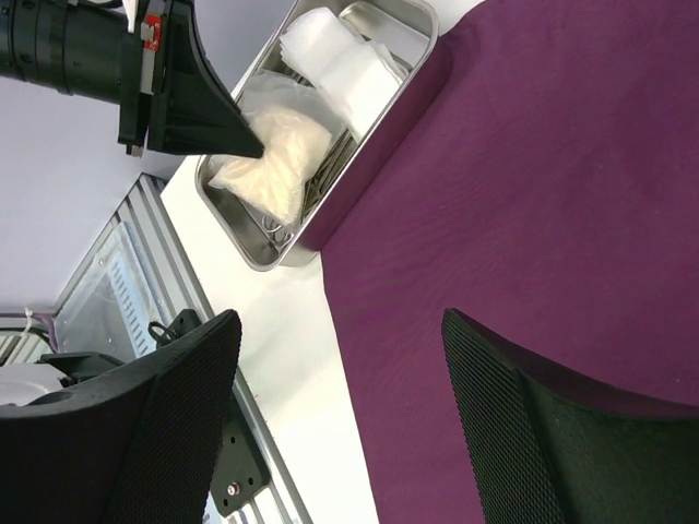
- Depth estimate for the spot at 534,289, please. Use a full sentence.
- The distance from the camera to the spot at 534,289 is 0.27 metres.
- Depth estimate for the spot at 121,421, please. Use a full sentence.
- The distance from the camera to the spot at 121,421 is 0.07 metres.
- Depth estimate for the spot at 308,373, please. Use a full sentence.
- The distance from the camera to the spot at 308,373 is 0.37 metres.
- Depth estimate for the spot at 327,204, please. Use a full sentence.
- The distance from the camera to the spot at 327,204 is 0.33 metres.
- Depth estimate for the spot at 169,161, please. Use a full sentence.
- The distance from the camera to the spot at 169,161 is 0.56 metres.
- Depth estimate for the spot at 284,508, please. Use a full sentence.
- The distance from the camera to the spot at 284,508 is 0.36 metres.
